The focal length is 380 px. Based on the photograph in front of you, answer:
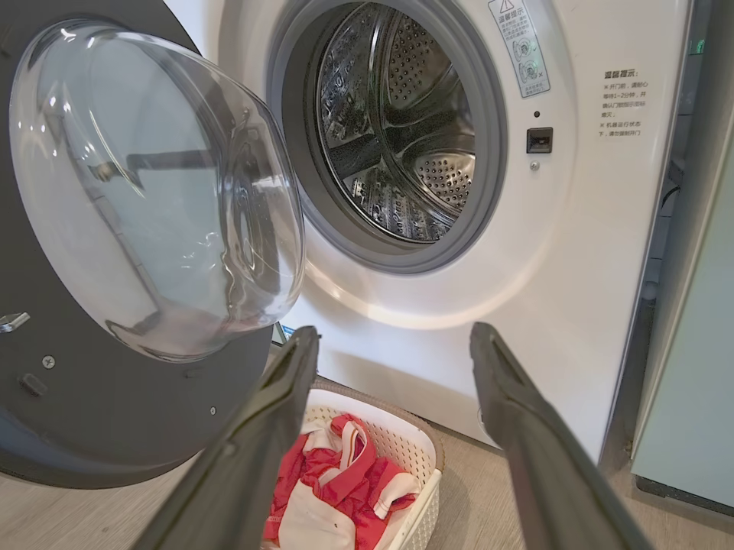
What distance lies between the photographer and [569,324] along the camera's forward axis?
0.383 m

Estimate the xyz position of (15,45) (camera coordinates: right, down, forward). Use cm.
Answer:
(-20.7, -13.6, 21.9)

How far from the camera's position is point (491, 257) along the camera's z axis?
0.421 metres

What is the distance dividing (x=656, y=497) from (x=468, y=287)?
40.4cm

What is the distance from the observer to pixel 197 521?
54mm

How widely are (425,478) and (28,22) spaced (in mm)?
616

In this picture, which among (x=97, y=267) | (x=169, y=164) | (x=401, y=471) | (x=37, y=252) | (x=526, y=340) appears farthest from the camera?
(x=401, y=471)

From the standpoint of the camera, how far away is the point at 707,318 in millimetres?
305

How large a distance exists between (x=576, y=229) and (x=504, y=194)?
8.0cm

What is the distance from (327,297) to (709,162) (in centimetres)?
50.9

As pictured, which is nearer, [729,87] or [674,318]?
[729,87]

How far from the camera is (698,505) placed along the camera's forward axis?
41.4cm

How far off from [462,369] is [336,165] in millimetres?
392

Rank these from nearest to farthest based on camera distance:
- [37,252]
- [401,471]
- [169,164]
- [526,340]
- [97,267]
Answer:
[37,252] → [97,267] → [169,164] → [526,340] → [401,471]

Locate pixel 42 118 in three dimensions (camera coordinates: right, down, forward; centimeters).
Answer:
(-19.4, -9.4, 22.6)

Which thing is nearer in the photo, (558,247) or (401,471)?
(558,247)

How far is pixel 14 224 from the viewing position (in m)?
0.212

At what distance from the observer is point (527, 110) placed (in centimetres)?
32.2

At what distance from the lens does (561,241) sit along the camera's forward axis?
34.4 centimetres

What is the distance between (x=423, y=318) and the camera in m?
0.531

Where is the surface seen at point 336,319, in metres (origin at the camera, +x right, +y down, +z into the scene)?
(-0.052, 0.079, 0.647)

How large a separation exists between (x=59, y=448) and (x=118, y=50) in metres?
0.268

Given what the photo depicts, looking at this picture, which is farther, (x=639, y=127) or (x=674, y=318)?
(x=674, y=318)
